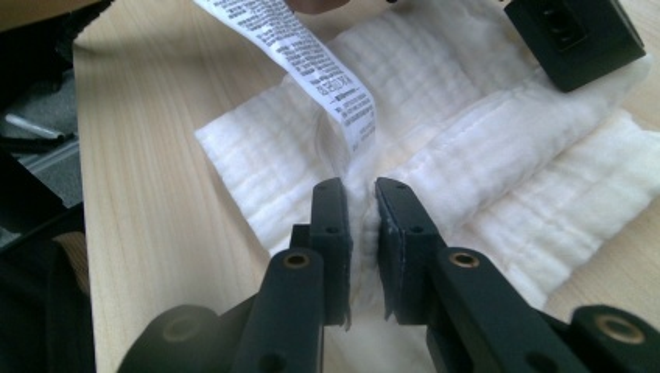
Q: Could you work out the distance between point [266, 213] and the label at [312, 59]?
1) 17 mm
2) 26 mm
3) 60 mm
4) 39 mm
A: 3)
Q: Could you work out the distance between point [651, 229] and point [217, 181]?
1) 22 mm
2) 43 mm
3) 85 mm
4) 167 mm
A: 4)
Q: Could you work out the distance between point [27, 324] and point [140, 300]?
1) 57 mm
2) 27 mm
3) 121 mm
4) 13 mm
A: 3)
Q: Could you work out the distance between point [285, 205] and point [49, 296]?
1) 1202 mm
2) 346 mm
3) 186 mm
4) 645 mm
A: 3)
Q: What is the depth value of point [285, 205]?
1) 65 mm
2) 125 mm
A: 2)
Q: What's the z-distance of the label at [312, 59] from the camera?
1) 276 mm
2) 1294 mm
3) 597 mm
4) 127 mm
A: 4)
Q: which is deeper point [49, 296] or point [140, 300]
1) point [49, 296]
2) point [140, 300]
A: 1)
